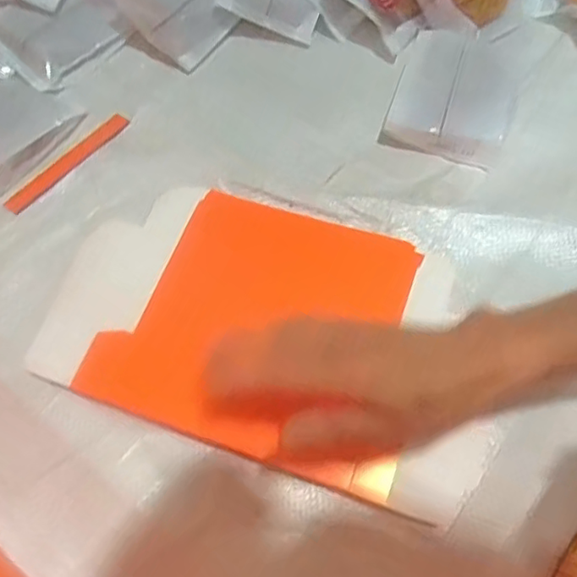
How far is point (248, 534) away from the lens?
1.227ft

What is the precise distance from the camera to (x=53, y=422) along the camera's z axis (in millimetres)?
400

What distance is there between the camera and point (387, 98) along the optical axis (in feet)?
1.69

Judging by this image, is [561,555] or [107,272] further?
[107,272]

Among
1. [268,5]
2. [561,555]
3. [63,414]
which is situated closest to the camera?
[561,555]

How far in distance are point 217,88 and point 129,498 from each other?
0.34m

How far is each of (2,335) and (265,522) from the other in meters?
0.22

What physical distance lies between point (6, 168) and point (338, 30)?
30.0 centimetres

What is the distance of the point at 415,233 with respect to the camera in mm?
458

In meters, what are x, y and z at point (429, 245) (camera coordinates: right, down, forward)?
(0.105, -0.032, 0.455)

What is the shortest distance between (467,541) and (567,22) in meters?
0.44

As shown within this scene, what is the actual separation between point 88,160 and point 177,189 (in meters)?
0.08

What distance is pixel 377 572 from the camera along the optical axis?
364 millimetres

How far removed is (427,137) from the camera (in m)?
0.47

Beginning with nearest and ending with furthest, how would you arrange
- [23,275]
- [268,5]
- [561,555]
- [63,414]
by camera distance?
1. [561,555]
2. [63,414]
3. [23,275]
4. [268,5]

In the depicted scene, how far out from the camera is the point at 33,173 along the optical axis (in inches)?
18.82

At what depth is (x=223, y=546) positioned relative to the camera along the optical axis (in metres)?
0.37

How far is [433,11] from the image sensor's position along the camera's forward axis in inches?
20.07

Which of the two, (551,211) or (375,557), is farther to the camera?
(551,211)

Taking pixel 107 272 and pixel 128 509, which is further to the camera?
pixel 107 272

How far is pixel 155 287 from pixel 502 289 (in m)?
0.25

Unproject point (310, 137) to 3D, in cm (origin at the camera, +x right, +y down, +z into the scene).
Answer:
(1.8, -12.4, 50.3)

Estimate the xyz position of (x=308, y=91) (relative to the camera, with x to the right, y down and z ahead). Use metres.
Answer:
(0.017, -0.168, 0.523)
